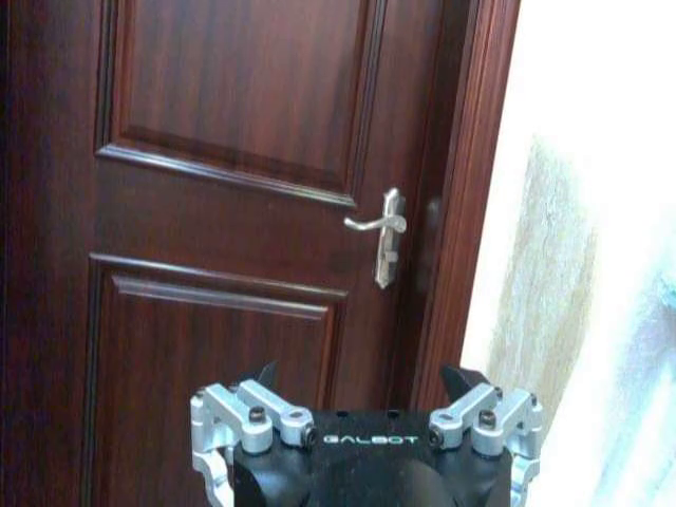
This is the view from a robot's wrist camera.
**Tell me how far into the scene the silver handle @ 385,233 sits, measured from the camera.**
65.3 cm

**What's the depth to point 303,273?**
64.2 cm

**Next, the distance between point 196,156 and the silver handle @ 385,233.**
34.7 cm

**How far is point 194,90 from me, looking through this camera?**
57.0 cm

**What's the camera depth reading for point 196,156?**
58.2 cm

